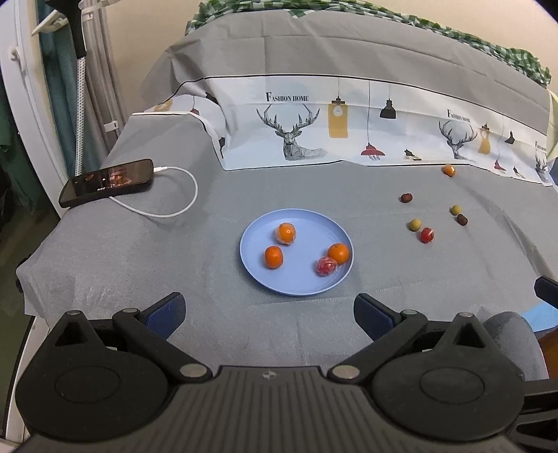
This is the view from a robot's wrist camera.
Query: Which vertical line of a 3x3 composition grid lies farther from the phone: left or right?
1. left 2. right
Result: 2. right
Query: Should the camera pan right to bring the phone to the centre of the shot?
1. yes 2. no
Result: 2. no
